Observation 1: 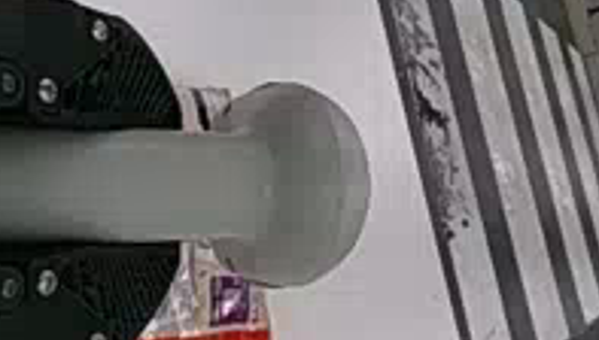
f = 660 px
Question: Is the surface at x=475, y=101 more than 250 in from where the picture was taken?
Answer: no

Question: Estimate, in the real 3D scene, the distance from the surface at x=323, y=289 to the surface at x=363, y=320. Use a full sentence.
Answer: As the crow flies, the surface at x=323, y=289 to the surface at x=363, y=320 is 2.2 in.

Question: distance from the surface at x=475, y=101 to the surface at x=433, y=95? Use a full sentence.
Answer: The real-world distance between the surface at x=475, y=101 and the surface at x=433, y=95 is approximately 20.6 in.

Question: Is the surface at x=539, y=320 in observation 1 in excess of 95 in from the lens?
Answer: yes

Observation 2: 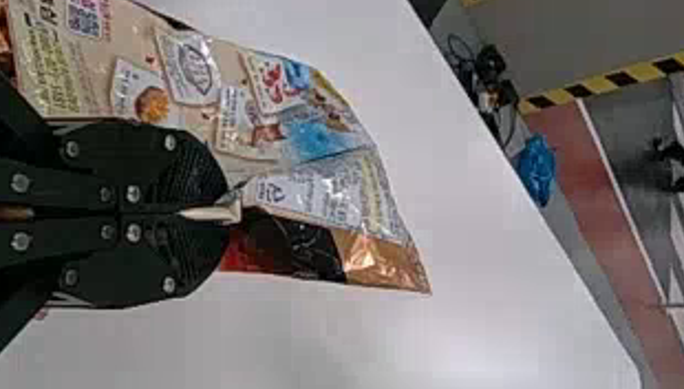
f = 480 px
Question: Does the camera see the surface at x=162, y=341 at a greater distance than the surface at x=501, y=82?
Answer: no

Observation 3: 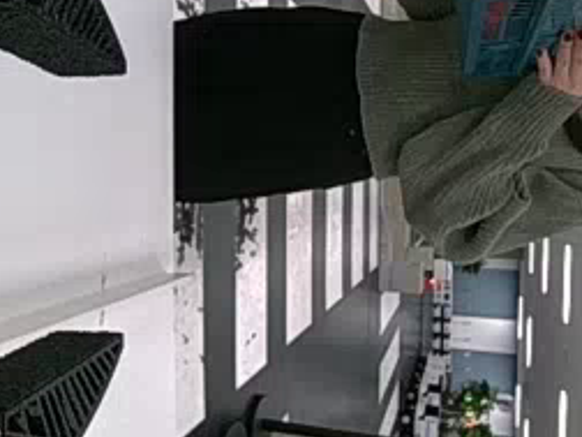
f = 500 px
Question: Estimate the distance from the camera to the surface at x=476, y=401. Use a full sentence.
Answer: Looking through the camera, the surface at x=476, y=401 is about 394.7 in away.

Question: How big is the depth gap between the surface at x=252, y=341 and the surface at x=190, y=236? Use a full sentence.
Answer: Subtracting the depth of the surface at x=190, y=236 from that of the surface at x=252, y=341 gives 25.5 in.

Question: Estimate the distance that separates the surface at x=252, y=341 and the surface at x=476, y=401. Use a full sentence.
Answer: The 3D distance between the surface at x=252, y=341 and the surface at x=476, y=401 comes to 344.7 in.

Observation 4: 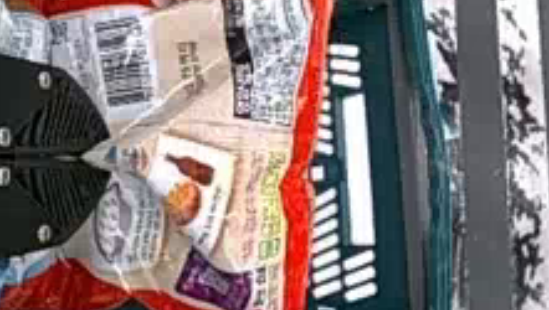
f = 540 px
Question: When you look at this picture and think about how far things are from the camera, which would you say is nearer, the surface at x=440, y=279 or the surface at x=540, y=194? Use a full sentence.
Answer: Depth-wise, of the surface at x=440, y=279 and the surface at x=540, y=194, the nearer is the surface at x=440, y=279.

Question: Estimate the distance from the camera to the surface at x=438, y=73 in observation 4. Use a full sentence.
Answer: The z-distance from the camera to the surface at x=438, y=73 in observation 4 is 76.4 in.

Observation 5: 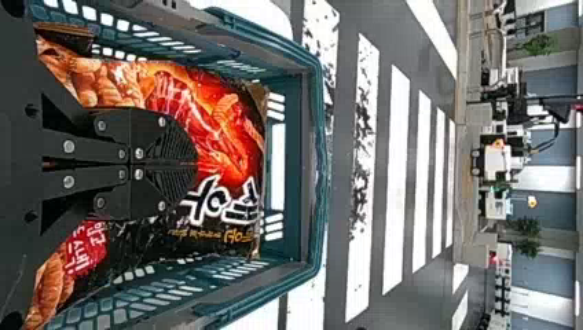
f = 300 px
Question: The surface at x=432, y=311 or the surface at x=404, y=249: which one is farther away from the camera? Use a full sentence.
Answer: Ranking the surface at x=432, y=311 and the surface at x=404, y=249 by depth, the farther comes out as the surface at x=432, y=311.

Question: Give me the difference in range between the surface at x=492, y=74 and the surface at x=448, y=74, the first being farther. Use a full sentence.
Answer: The distance from the camera to the surface at x=492, y=74 minus the distance to the surface at x=448, y=74 comes out to 85.0 in.

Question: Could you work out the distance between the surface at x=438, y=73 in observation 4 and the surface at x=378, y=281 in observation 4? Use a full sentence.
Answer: The segment joining the surface at x=438, y=73 in observation 4 and the surface at x=378, y=281 in observation 4 has a length of 69.2 in.

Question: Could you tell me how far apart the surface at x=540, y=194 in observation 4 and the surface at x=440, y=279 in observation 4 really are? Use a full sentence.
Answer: As the crow flies, the surface at x=540, y=194 in observation 4 to the surface at x=440, y=279 in observation 4 is 91.8 in.

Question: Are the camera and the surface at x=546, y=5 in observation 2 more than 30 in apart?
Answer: yes

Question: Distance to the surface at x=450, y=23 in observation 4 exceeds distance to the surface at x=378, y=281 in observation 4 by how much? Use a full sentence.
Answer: Measured from the camera, the surface at x=450, y=23 in observation 4 sits behind the surface at x=378, y=281 in observation 4 by 67.9 in.

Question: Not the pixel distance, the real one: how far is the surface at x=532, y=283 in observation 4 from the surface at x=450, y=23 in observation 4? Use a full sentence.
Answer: The real-world distance between the surface at x=532, y=283 in observation 4 and the surface at x=450, y=23 in observation 4 is approximately 44.9 in.

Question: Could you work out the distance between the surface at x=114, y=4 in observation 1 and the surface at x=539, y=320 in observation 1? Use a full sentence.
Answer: A straight line from the surface at x=114, y=4 in observation 1 to the surface at x=539, y=320 in observation 1 would be 121.3 in long.

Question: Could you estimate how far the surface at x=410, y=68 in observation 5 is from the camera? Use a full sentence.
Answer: The depth at the surface at x=410, y=68 in observation 5 is 132.4 in.

